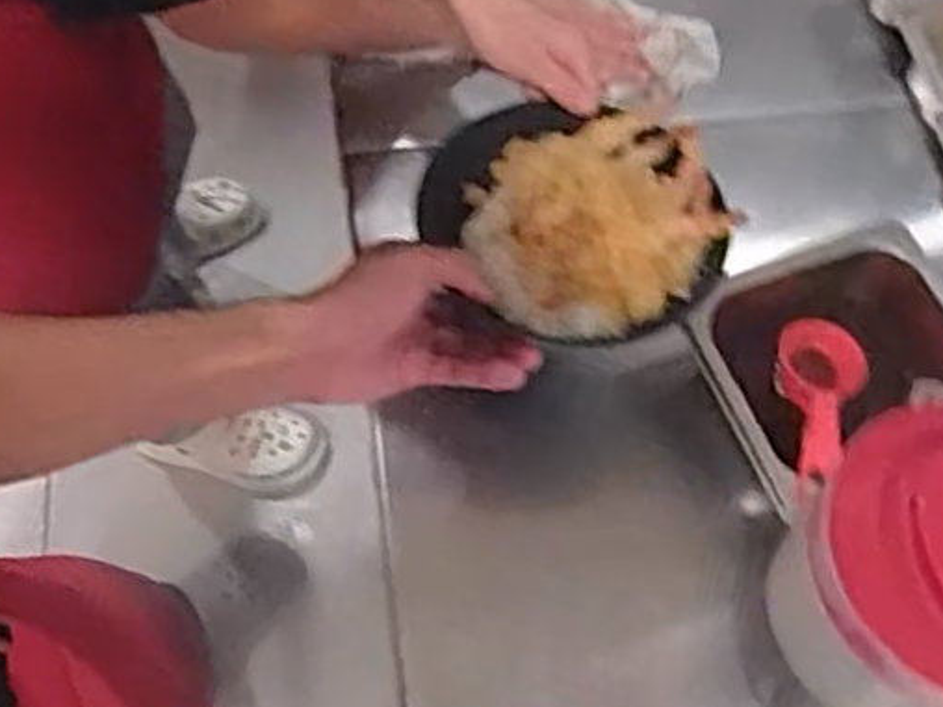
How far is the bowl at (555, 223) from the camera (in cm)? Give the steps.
Opposite edges: (414, 223), (735, 223)
Actual size ≈ 20.0 cm
Size in pixels = 735 - 414 = 321 px
Focal length ≈ 1160 px
Distance from the camera = focal length × actual size / size in pixels = 1160 × 20.0 / 321 = 72.3 cm
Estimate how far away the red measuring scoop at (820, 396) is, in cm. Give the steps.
Opposite edges: (828, 320), (808, 480)
Actual size ≈ 10.5 cm
Size in pixels = √((828 - 808)² + (480 - 320)²) = 161 px
Distance from the camera = focal length × actual size / size in pixels = 1160 × 10.5 / 161 = 75.7 cm
